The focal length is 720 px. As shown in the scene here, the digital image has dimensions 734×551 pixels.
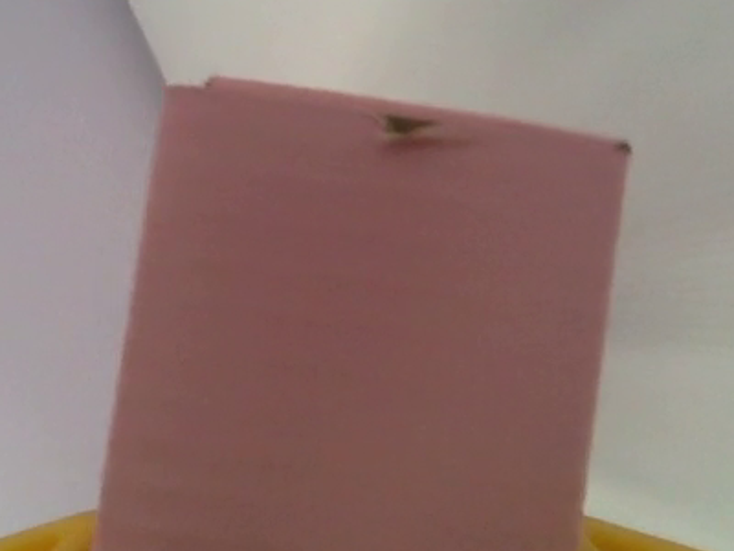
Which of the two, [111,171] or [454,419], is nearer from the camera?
[454,419]

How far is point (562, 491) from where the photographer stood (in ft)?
0.22

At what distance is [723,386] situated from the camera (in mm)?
242

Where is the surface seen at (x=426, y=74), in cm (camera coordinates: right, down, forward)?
(2.6, -8.8, 31.4)

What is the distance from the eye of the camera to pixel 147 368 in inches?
2.48

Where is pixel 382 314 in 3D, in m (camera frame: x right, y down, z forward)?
(0.001, 0.004, 0.065)

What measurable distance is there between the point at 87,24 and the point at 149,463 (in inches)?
30.83

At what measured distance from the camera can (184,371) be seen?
0.06 metres

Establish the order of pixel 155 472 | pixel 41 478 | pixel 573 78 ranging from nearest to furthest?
pixel 155 472 → pixel 573 78 → pixel 41 478

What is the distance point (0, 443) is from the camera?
70.7cm

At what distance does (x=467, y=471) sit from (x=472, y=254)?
0.02 m

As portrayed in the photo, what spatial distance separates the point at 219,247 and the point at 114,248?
732 millimetres

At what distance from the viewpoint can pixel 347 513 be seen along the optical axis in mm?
64

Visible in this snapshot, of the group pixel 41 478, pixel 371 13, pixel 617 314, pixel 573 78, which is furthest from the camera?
pixel 41 478

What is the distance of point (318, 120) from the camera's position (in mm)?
64

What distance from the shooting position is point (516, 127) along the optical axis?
0.07 metres

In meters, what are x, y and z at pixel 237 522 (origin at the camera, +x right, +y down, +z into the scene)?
(-0.012, 0.022, 0.064)

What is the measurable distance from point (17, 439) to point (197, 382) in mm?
751

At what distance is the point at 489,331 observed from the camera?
6.5 centimetres

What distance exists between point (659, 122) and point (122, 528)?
200 millimetres

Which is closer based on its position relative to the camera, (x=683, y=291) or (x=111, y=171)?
(x=683, y=291)

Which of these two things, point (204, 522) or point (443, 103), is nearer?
point (204, 522)

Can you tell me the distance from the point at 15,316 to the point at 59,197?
131 millimetres
